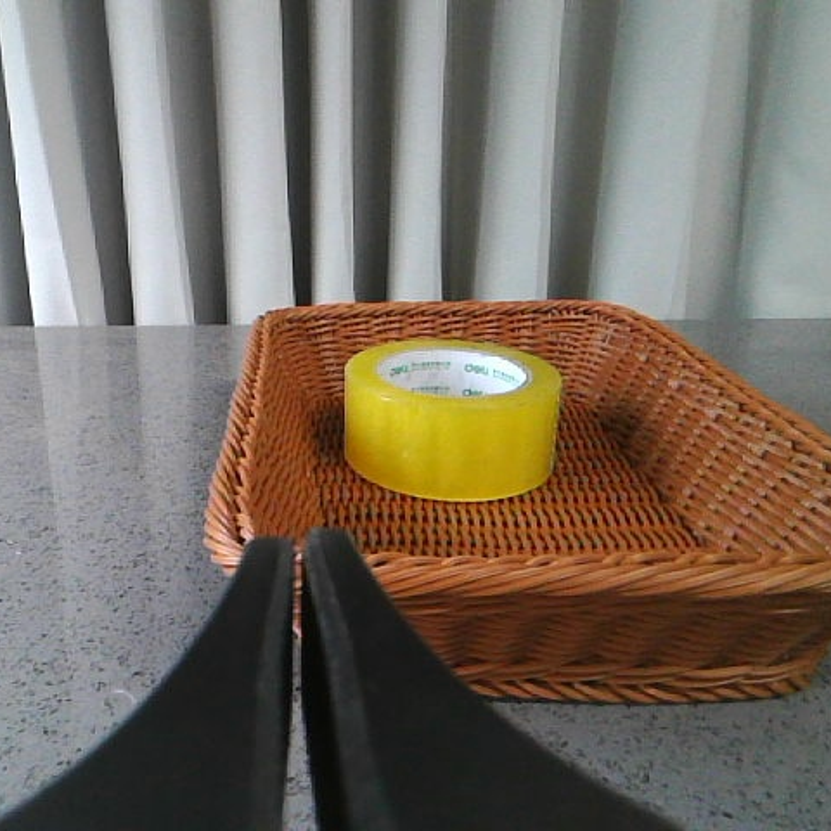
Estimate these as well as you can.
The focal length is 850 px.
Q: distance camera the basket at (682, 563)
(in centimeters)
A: 25.7
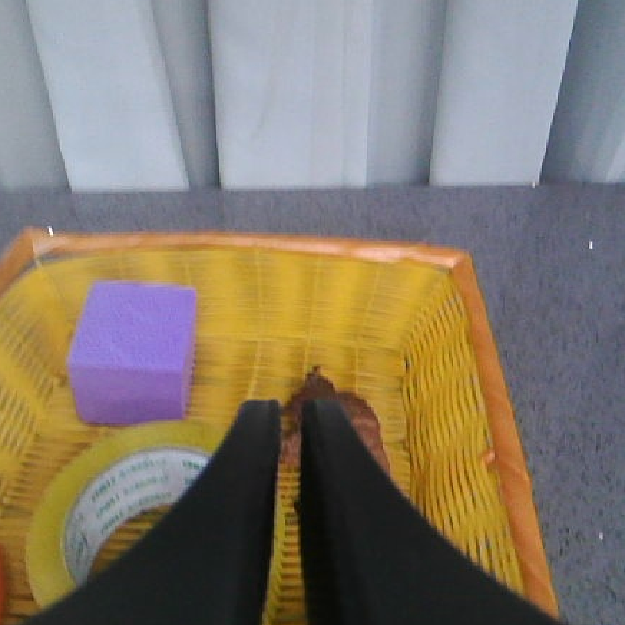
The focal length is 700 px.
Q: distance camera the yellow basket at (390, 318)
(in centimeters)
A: 45.0
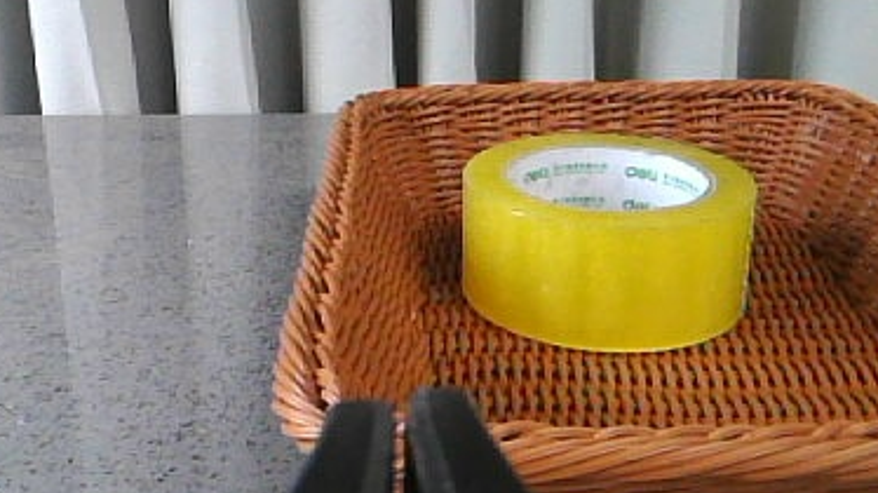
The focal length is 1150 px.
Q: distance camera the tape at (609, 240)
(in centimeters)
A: 39.7
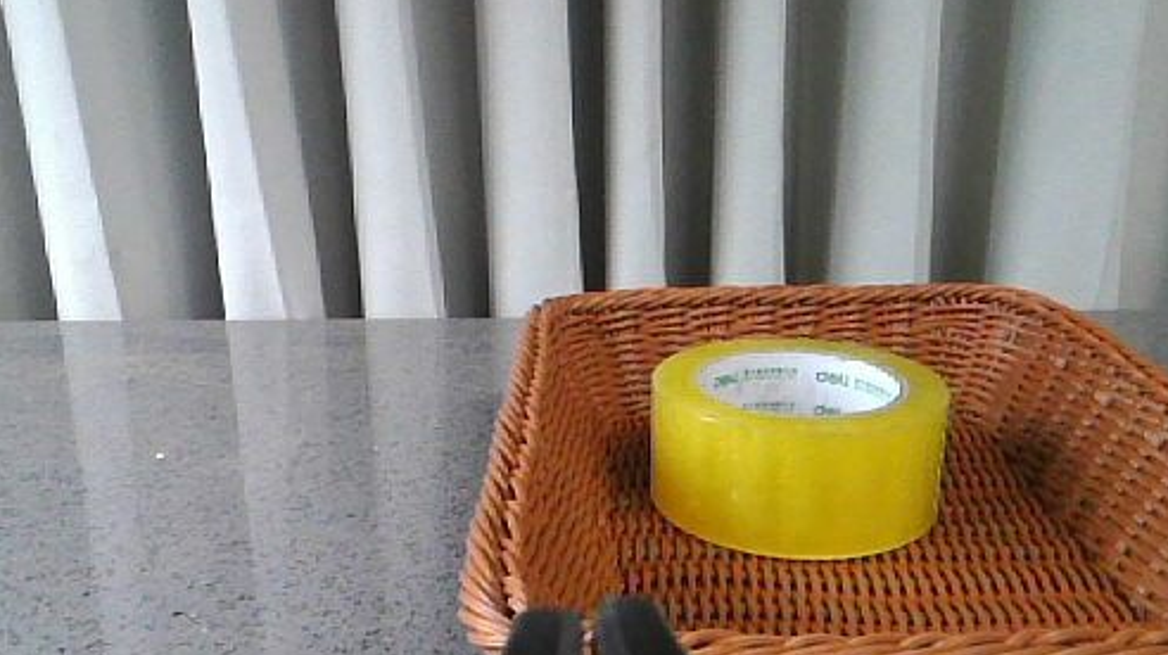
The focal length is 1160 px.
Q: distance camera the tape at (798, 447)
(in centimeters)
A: 39.7
